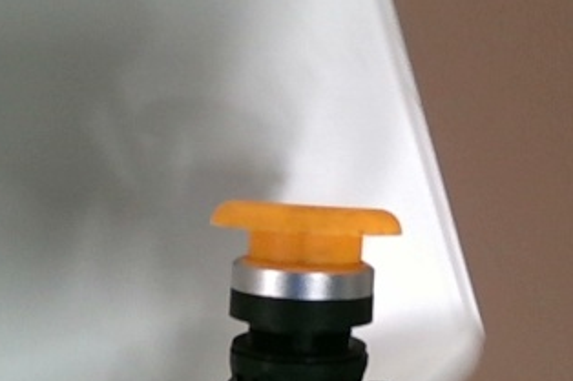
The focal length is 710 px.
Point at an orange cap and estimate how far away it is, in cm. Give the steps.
Pixel: (291, 236)
Edges: (303, 266), (307, 206)
Span in pixels = sqrt((307 - 303)^2 + (266 - 206)^2) = 60 px
Actual span ≈ 1.3 cm
Distance = focal length * actual span / span in pixels = 710 * 1.3 / 60 = 15.4 cm
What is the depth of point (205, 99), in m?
0.16
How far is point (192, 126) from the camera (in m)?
0.16
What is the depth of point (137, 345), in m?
0.16
